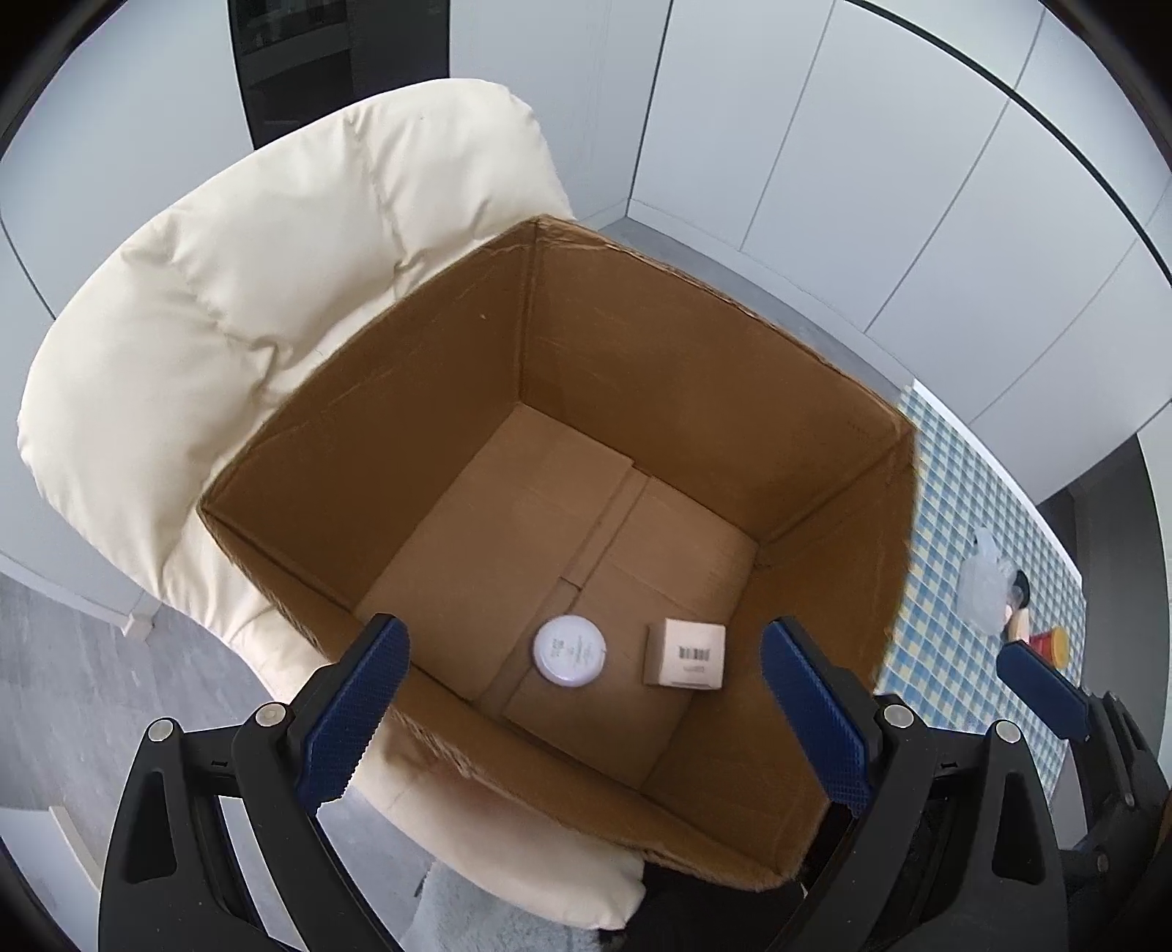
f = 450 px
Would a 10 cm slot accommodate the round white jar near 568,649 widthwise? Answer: Yes
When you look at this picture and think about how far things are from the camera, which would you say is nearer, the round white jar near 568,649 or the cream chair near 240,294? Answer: cream chair
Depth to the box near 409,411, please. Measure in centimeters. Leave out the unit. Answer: 27.8
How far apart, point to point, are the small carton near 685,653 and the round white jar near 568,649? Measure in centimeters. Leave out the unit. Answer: 8.9
